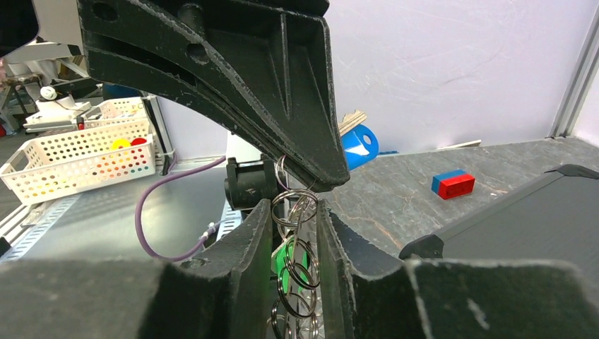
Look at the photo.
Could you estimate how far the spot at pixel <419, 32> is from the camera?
26.2 in
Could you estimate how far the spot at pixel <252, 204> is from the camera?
17.0 in
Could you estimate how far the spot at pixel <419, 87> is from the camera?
28.8 in
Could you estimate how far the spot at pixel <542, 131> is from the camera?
31.8 in
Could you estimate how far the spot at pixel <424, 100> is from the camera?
29.4 in
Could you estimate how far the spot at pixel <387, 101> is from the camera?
29.2 in
